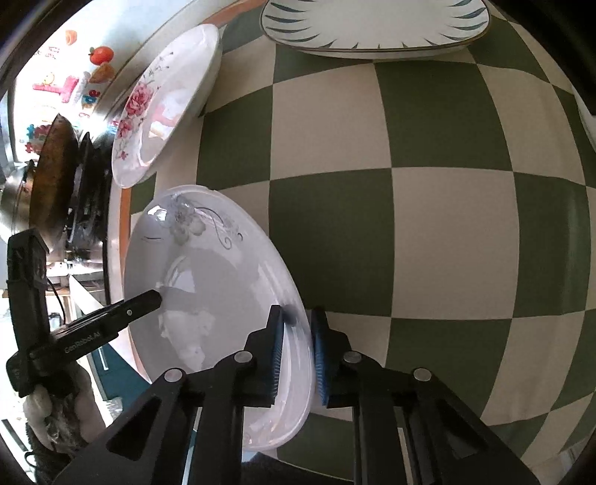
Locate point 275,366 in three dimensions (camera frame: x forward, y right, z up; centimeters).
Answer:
(7.8, -0.9, -4.1)

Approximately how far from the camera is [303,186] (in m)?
0.141

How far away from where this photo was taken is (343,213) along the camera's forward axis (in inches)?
5.20

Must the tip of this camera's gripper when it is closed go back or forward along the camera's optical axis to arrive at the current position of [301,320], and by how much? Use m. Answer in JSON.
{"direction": "back", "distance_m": 0.021}

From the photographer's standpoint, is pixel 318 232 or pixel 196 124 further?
pixel 196 124

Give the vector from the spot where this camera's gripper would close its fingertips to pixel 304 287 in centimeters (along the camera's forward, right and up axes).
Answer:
(1.6, 0.3, 1.5)

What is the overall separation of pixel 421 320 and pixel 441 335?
17mm

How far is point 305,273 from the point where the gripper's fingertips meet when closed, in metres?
0.029

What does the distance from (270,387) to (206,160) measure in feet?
0.593

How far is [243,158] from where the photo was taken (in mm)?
161

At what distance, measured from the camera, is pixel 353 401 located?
0.215 feet

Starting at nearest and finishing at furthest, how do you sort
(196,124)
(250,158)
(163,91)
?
(250,158), (196,124), (163,91)

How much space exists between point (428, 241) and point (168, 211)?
17.9 cm

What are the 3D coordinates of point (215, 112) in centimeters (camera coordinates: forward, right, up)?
(17.3, -7.5, 12.7)

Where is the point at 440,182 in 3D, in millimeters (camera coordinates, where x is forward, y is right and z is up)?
(106, 77, 39)

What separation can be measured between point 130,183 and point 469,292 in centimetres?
31.0

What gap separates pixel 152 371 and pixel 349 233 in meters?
0.229

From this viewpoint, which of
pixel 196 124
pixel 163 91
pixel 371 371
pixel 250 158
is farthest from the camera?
pixel 163 91

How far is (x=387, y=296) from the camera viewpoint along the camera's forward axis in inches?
4.89

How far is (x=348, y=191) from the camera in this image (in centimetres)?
13.0

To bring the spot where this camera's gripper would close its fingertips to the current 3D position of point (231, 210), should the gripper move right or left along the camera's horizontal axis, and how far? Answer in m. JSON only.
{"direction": "left", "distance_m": 0.037}

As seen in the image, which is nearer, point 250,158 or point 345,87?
point 345,87

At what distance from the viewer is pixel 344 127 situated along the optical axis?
127 millimetres

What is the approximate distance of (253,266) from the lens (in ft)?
0.482

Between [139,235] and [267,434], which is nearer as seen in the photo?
[267,434]

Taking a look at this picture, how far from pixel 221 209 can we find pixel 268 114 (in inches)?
3.24

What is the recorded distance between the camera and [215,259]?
0.540 ft
